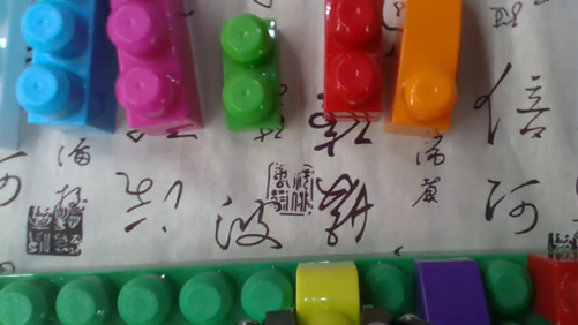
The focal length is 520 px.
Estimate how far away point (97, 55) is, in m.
0.277
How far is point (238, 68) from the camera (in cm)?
28.5
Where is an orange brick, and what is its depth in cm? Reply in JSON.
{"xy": [423, 100], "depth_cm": 25.7}
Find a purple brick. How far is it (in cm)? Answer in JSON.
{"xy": [450, 293], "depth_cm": 26.0}
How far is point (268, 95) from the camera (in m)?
0.276
